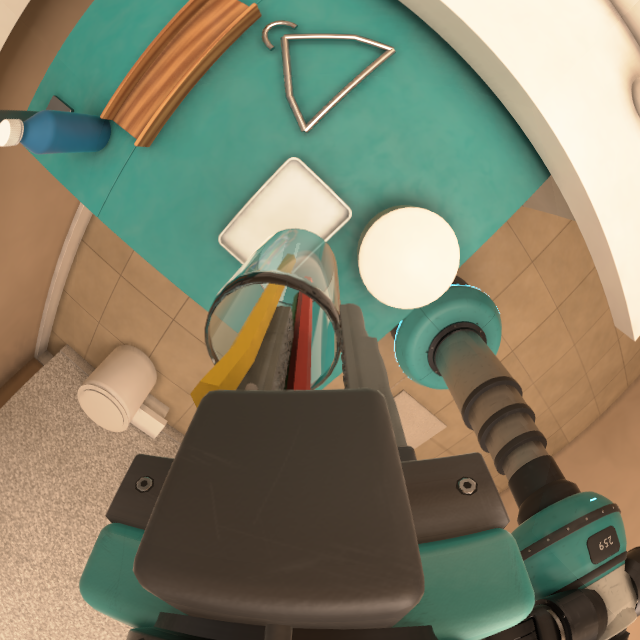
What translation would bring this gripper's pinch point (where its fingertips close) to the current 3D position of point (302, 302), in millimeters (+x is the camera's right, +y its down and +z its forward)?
(-9, -11, 32)

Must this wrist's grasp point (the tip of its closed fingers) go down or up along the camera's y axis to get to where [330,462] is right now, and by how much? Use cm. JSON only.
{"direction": "down", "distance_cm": 1.8}

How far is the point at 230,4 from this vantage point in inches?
8.99

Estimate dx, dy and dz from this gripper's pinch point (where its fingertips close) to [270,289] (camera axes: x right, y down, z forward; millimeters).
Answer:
(-23, -15, -9)

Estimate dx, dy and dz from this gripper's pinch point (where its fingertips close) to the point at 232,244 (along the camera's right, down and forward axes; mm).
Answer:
(-107, -94, 205)

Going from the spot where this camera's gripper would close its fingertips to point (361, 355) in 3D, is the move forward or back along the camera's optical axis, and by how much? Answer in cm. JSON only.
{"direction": "back", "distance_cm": 5.2}

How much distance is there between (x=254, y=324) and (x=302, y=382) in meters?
0.031

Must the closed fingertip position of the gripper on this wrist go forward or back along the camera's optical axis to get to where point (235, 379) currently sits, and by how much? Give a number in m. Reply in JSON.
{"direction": "back", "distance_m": 0.085}

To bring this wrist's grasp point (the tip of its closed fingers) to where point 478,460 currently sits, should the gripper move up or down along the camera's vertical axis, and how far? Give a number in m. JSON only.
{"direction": "down", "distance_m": 0.031}

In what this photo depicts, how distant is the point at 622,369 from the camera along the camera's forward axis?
1.413 meters

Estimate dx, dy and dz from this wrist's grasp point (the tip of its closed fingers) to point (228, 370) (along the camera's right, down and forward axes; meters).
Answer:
(-0.023, 0.014, -0.086)

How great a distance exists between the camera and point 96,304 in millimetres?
1244

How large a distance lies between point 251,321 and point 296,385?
3.1 centimetres

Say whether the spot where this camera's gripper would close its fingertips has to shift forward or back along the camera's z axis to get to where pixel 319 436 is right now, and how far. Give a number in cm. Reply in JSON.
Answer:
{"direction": "back", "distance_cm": 12.8}

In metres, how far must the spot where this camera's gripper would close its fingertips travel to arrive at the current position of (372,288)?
0.206

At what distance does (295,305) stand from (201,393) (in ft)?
0.525

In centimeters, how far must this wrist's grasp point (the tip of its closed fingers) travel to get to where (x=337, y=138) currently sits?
25.9

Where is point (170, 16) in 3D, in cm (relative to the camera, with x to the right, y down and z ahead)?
(-19.3, -39.1, 23.3)

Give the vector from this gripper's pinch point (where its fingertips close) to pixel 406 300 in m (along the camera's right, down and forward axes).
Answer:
(0.106, -0.023, 0.199)

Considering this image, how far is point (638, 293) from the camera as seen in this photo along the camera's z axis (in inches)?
12.12
